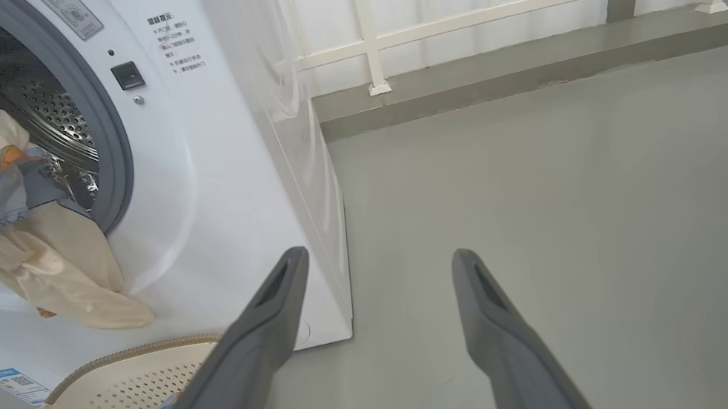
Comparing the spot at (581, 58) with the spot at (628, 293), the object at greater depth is the spot at (581, 58).
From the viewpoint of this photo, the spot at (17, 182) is 298 mm away.
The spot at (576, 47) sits 1089 mm from the camera.
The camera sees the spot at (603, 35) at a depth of 1116 mm.
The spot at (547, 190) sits 731 mm from the camera.
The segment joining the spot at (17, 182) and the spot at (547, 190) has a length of 787 mm.
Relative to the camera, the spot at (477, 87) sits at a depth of 1084 mm.
